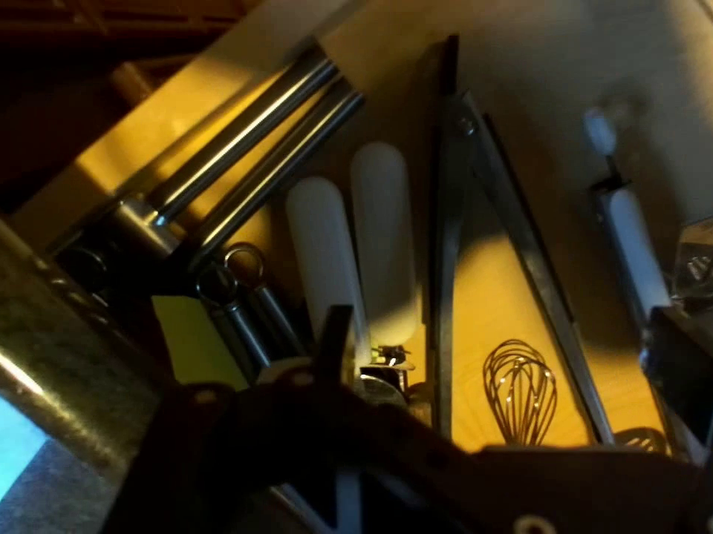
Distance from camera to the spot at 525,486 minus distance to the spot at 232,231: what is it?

approximately -20.0cm

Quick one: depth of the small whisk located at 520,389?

approximately 31.8cm

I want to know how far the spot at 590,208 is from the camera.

approximately 27.3cm

